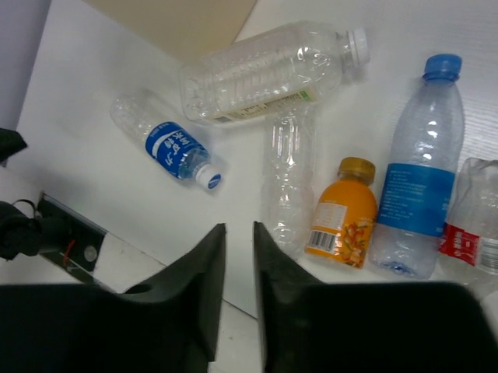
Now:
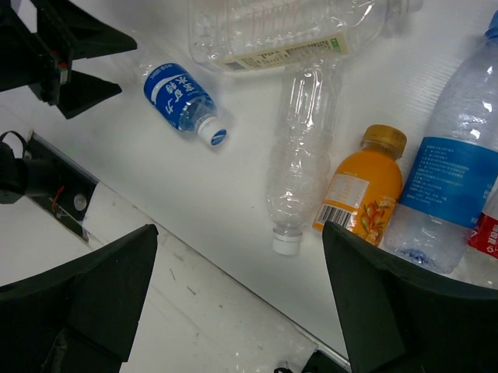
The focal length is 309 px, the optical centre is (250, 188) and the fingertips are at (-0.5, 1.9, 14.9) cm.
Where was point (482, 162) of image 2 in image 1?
[435, 180]
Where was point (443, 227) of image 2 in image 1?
[415, 238]
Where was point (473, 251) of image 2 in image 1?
[445, 257]
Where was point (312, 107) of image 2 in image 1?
[291, 148]
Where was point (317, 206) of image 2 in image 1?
[307, 232]
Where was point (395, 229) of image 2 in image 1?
[376, 245]
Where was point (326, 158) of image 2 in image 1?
[309, 190]
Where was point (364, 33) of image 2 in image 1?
[327, 84]
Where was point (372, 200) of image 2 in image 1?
[351, 221]
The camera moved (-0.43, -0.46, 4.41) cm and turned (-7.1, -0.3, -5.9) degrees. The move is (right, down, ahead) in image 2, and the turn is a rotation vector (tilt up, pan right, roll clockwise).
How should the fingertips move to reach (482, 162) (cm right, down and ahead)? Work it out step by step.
Match in image 1: (435, 180)
Lens distortion: small
Corrected for the turn = (435, 180) rotated by (7.1, 0.3, 5.9) degrees = (440, 161)
Disparity in x = 440 - 482 = -42 px
Pixels from centre = 440 - 250 = 190 px
Depth = (focal length * move right - pixels from centre * move ahead) / disparity = (309 * (-0.43) - 190 * 4.41) / (-42) = (-132.87 - 837.9) / (-42) = -970.77 / (-42) = 23.1 cm
Right of the camera ≈ 17.6 cm
Down from the camera ≈ -2.0 cm
From the fingertips = (right, down, depth) - fingertips = (17.6, -2.0, 23.1) - (-0.5, 1.9, 14.9) = (18.1, -3.9, 8.2) cm
Is that point where the fingertips would close? no
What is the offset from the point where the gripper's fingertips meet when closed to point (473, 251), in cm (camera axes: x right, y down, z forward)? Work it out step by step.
Match in image 1: (445, 257)
Lens distortion: small
Corrected for the turn = (445, 257) rotated by (7.1, 0.3, 5.9) degrees = (437, 237)
Disparity in x = 437 - 473 = -36 px
Pixels from centre = 437 - 250 = 187 px
Depth = (focal length * move right - pixels from centre * move ahead) / disparity = (309 * (-0.43) - 187 * 4.41) / (-36) = (-132.87 - 824.67) / (-36) = -957.54 / (-36) = 26.6 cm
Right of the camera ≈ 19.5 cm
Down from the camera ≈ 5.5 cm
From the fingertips = (right, down, depth) - fingertips = (19.5, 5.5, 26.6) - (-0.5, 1.9, 14.9) = (20.0, 3.6, 11.7) cm
Is that point where the fingertips would close? no
